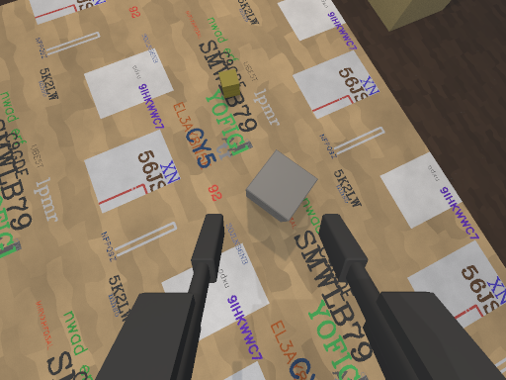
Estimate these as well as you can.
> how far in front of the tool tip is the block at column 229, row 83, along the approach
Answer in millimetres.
192 millimetres
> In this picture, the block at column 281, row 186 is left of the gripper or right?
right
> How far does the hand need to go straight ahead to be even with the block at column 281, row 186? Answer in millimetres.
88 millimetres
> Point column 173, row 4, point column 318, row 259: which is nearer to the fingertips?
point column 318, row 259
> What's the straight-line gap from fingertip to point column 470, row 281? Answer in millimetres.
278 millimetres
